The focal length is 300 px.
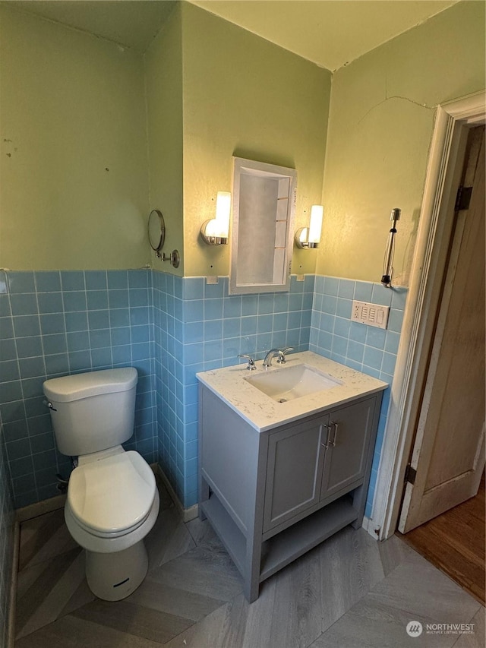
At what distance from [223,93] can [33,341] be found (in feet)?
4.88

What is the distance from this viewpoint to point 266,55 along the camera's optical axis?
1409mm

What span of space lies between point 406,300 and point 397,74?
1.00 meters

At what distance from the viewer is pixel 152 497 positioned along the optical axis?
51.4 inches

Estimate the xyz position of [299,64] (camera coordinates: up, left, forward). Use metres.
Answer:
(1.30, -0.28, 1.51)

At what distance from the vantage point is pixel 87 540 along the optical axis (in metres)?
1.18

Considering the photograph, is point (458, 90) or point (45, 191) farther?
point (45, 191)

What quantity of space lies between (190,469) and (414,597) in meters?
1.19

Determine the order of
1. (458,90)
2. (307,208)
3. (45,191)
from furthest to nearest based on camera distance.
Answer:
(307,208) > (45,191) > (458,90)

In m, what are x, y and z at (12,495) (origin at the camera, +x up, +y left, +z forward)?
(-0.91, 1.22, 1.60)

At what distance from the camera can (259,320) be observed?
5.55 feet

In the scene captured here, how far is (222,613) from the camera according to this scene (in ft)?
4.19

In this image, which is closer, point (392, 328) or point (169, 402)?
point (392, 328)

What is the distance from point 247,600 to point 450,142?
210cm

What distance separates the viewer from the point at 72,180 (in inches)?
58.7

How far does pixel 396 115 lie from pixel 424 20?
323mm

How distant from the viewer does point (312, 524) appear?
1.57 metres

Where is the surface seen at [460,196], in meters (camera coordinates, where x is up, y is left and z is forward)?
(0.54, -0.92, 1.28)

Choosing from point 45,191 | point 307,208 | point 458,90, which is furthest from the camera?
point 307,208

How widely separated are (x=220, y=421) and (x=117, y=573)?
771 millimetres

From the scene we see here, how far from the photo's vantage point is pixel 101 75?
1472 millimetres

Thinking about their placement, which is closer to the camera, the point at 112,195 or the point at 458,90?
the point at 458,90

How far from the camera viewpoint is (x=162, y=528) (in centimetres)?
166
